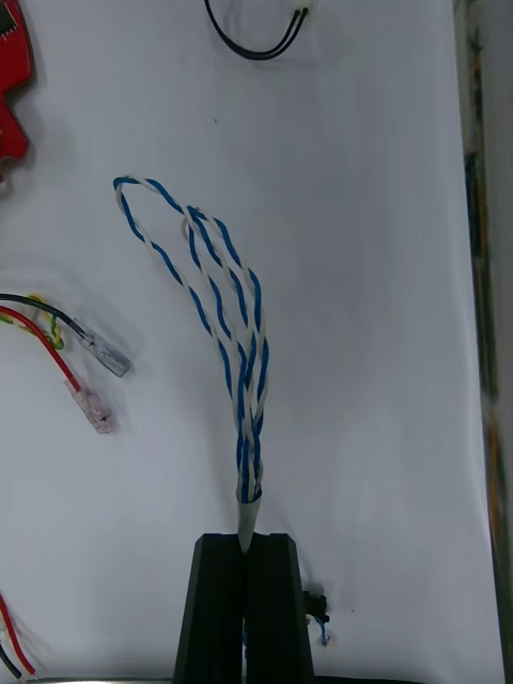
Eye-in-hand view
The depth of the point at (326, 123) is 11.0 centimetres.
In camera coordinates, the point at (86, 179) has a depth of 12.2 centimetres.
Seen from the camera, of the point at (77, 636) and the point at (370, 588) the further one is the point at (77, 636).
